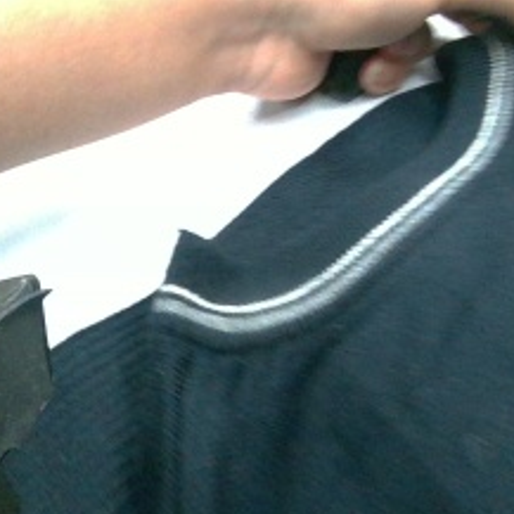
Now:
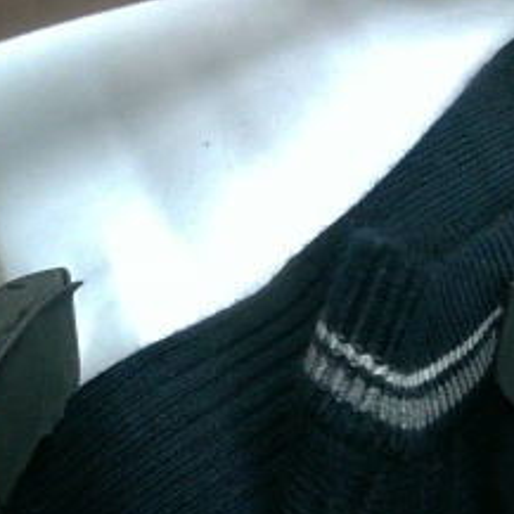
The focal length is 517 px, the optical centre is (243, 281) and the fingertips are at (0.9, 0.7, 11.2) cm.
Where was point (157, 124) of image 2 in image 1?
[104, 222]
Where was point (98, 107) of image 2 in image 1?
[67, 216]
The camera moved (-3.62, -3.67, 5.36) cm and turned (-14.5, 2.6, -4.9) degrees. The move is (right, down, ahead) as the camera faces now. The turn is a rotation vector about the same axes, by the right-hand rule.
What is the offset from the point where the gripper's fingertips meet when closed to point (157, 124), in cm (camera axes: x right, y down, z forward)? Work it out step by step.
In image 1: (104, 222)
Lens distortion: small
With the camera's turn undone = (104, 222) rotated by (14.5, -2.6, 4.9) degrees = (80, 67)
Disparity in x = 80 - 157 = -77 px
Pixels from centre = 80 - 243 = -163 px
Depth = (focal length * move right - pixels from centre * move ahead) / disparity = (517 * (-3.62) - (-163) * 5.36) / (-77) = (-1871.54 - (-873.68)) / (-77) = -997.86 / (-77) = 13.0 cm
Right of the camera = (x - centre x) * depth / focal length = (157 - 243) * 13.0 / 517 = -2.2 cm
Down from the camera = (y - centre y) * depth / focal length = (124 - 281) * 13.0 / 517 = -3.9 cm
From the fingertips = (right, down, depth) - fingertips = (-2.2, -3.9, 13.0) - (0.9, 0.7, 11.2) = (-3.1, -4.6, 1.8) cm
Would closing now pinch that exact spot? no
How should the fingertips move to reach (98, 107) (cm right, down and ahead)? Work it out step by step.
In image 1: (67, 216)
Lens distortion: small
With the camera's turn undone = (67, 216) rotated by (14.5, -2.6, 4.9) degrees = (39, 55)
Disparity in x = 39 - 98 = -59 px
Pixels from centre = 39 - 243 = -204 px
Depth = (focal length * move right - pixels from centre * move ahead) / disparity = (517 * (-3.62) - (-204) * 5.36) / (-59) = (-1871.54 - (-1093.44)) / (-59) = -778.1 / (-59) = 13.2 cm
Right of the camera = (x - centre x) * depth / focal length = (98 - 243) * 13.2 / 517 = -3.7 cm
Down from the camera = (y - centre y) * depth / focal length = (107 - 281) * 13.2 / 517 = -4.4 cm
From the fingertips = (right, down, depth) - fingertips = (-3.7, -4.4, 13.2) - (0.9, 0.7, 11.2) = (-4.6, -5.1, 2.0) cm
Would closing now pinch that exact spot? no
